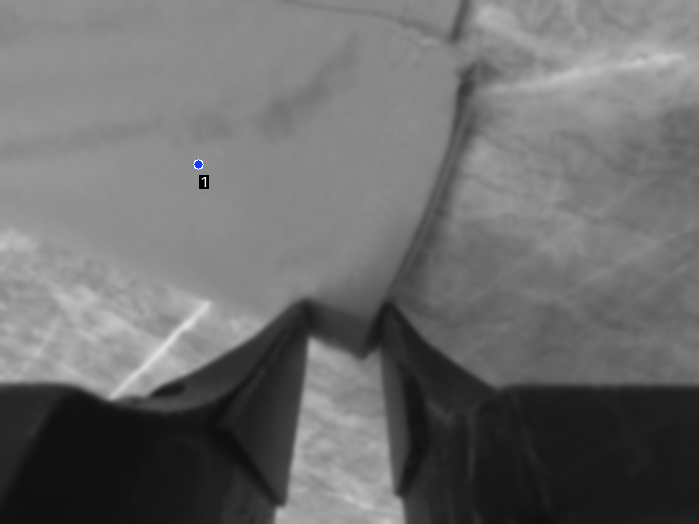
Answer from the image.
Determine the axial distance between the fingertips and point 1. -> Roughly 3.4cm
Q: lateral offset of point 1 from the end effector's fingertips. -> 4.8cm left
